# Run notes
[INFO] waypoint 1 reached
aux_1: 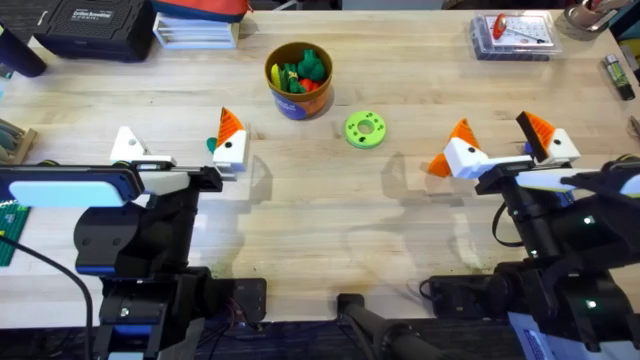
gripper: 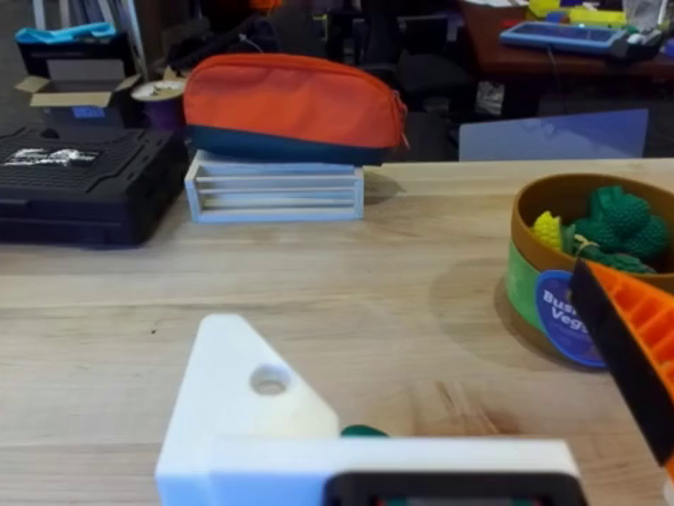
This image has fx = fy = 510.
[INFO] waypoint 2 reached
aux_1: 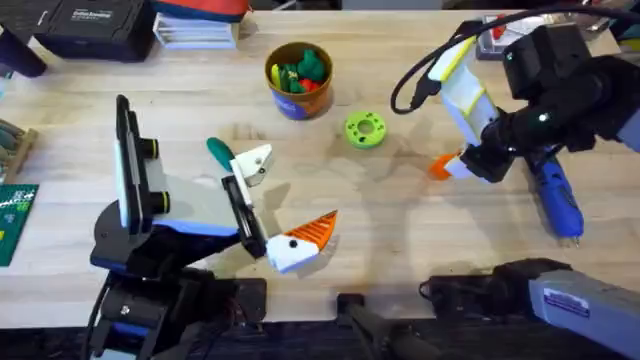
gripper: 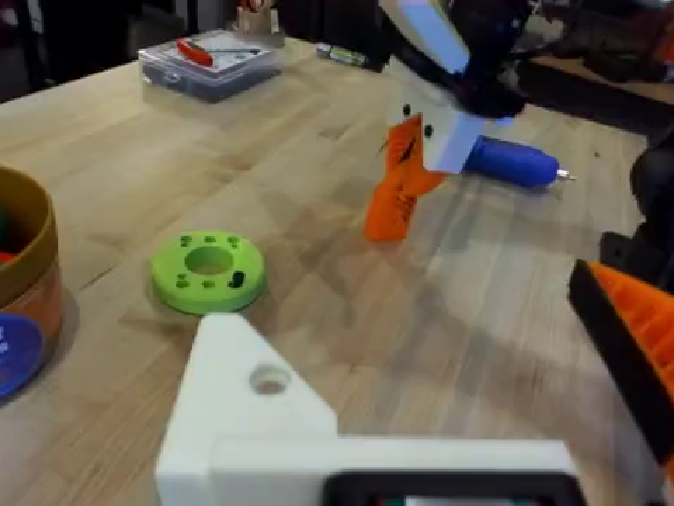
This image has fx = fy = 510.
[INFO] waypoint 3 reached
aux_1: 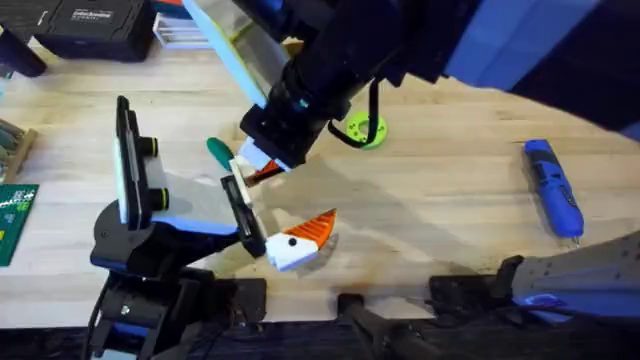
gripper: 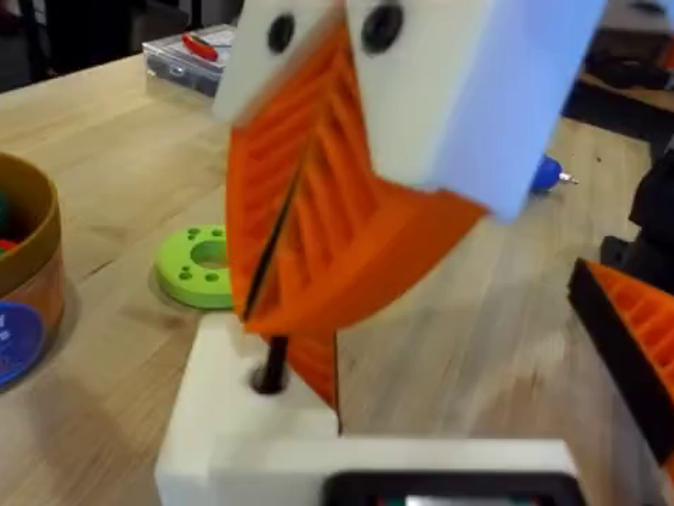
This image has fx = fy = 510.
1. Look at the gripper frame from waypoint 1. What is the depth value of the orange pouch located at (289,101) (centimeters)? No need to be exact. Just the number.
54
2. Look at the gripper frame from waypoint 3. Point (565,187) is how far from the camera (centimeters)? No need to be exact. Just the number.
66
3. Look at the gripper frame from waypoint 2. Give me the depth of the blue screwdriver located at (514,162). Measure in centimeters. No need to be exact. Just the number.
62
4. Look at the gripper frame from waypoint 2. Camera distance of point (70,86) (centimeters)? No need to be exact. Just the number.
68
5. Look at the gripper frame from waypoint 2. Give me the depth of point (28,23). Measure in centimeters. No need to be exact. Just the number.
235
